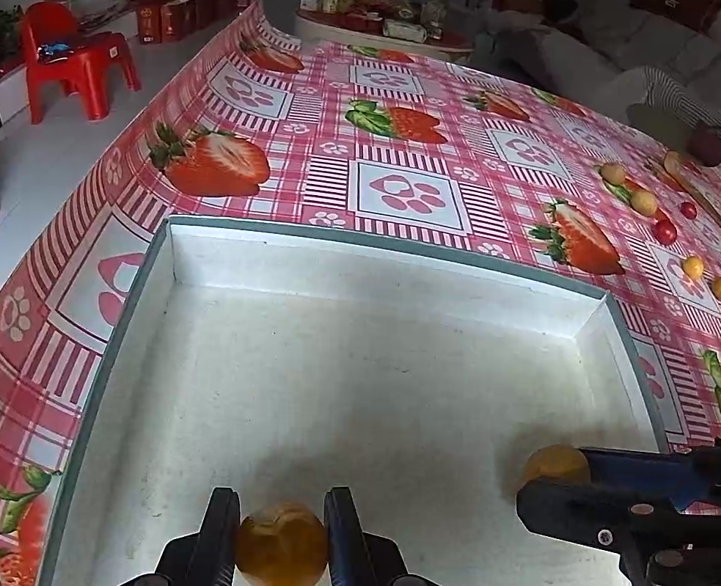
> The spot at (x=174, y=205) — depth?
approx. 227 millimeters
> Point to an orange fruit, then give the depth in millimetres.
(x=282, y=555), 92 millimeters
